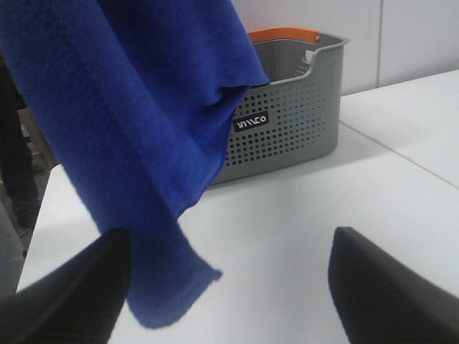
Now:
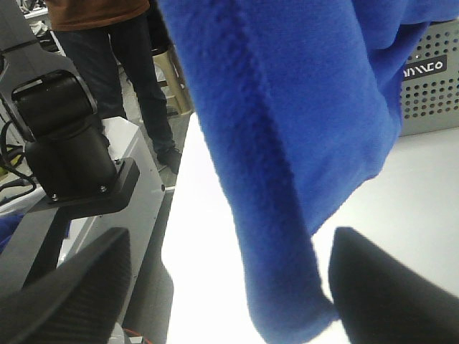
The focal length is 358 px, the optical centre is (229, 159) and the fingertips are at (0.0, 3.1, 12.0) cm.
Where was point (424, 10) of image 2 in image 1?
[234, 77]
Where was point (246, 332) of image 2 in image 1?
out of view
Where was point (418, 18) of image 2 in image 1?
[234, 83]
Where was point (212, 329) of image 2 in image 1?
out of view
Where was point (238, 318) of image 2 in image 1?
out of view
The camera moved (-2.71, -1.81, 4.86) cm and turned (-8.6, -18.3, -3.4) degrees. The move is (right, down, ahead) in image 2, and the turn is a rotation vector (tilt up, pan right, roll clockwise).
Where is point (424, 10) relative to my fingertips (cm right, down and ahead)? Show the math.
Same point in image 1: (234, 77)
Lens distortion: small
Without the rotation = (234, 77) rotated by (8.6, 18.3, 3.4) degrees = (364, 15)
Disparity in x = 364 - 424 = -60 px
Pixels from centre = 364 - 229 = 135 px
Depth = (focal length · move right - pixels from centre · move ahead) / disparity = (358 · (-2.71) - 135 · 4.86) / (-60) = (-970.18 - 656.1) / (-60) = -1626.28 / (-60) = 27.1 cm
Right of the camera ≈ 14.5 cm
Down from the camera ≈ -11.2 cm
From the fingertips = (right, down, depth) - fingertips = (14.5, -11.2, 27.1) - (0.0, 3.1, 12.0) = (14.5, -14.3, 15.1) cm
Would the fingertips close on that exact spot? no
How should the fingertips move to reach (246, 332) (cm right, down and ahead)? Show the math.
Same point in image 1: out of view, so can't triangulate
Depth by eye ≈ 31.4 cm
Right of the camera = (x - centre x) · depth / focal length = (246 - 229) · 31.4 / 358 = 1.5 cm
Down from the camera = (y - centre y) · depth / focal length = (332 - 159) · 31.4 / 358 = 15.2 cm
From the fingertips = (right, down, depth) - fingertips = (1.5, 15.2, 31.4) - (0.0, 3.1, 12.0) = (1.5, 12.1, 19.4) cm
Would the fingertips close on that exact spot? no
